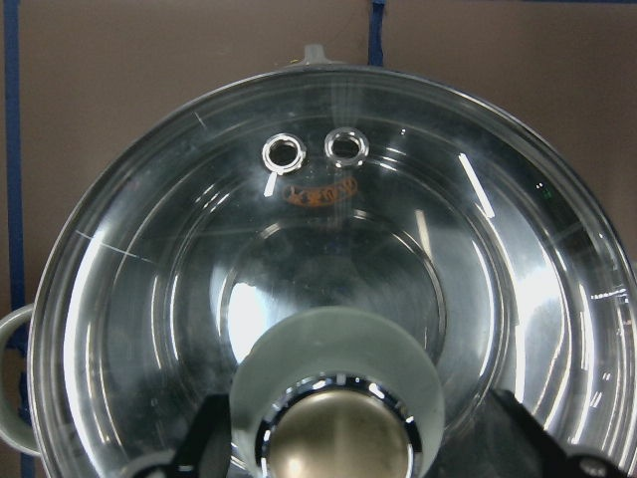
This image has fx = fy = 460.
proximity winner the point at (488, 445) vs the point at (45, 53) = point at (488, 445)
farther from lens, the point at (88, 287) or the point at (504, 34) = point at (504, 34)
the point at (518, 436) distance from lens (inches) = 4.5
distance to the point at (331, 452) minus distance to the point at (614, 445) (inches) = -2.4
